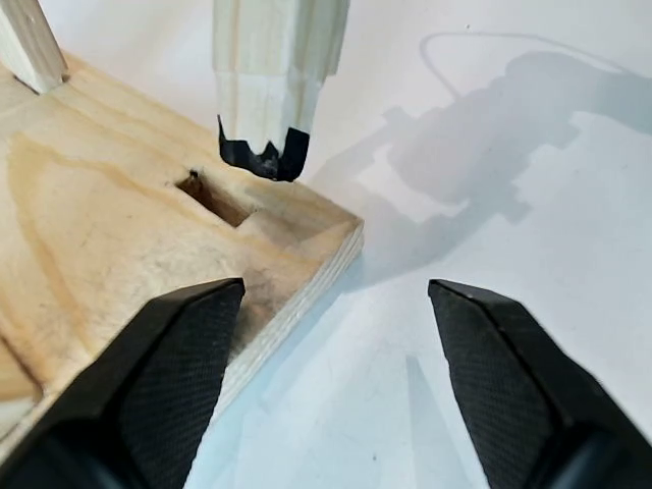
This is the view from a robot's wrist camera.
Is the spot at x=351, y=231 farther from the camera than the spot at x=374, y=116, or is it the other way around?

spot at x=374, y=116

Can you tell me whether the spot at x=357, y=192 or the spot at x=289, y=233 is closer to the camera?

spot at x=289, y=233

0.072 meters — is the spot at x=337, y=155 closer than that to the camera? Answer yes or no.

no

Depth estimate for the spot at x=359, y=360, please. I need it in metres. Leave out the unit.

0.116

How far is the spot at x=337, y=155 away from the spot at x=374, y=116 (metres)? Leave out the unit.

0.039

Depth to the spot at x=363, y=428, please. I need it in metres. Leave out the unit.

0.105

